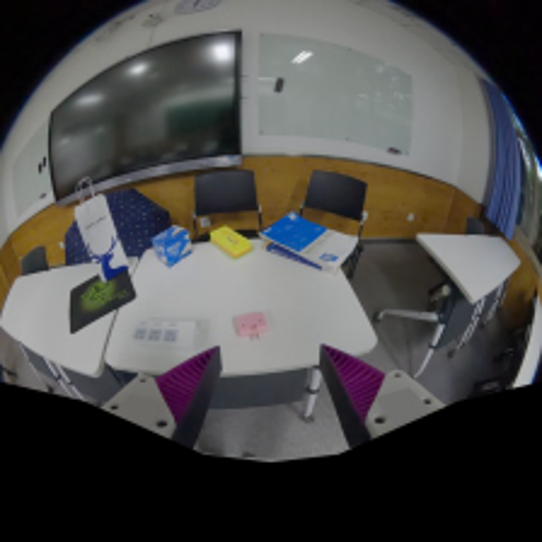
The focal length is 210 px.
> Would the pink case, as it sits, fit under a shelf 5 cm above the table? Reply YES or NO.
YES
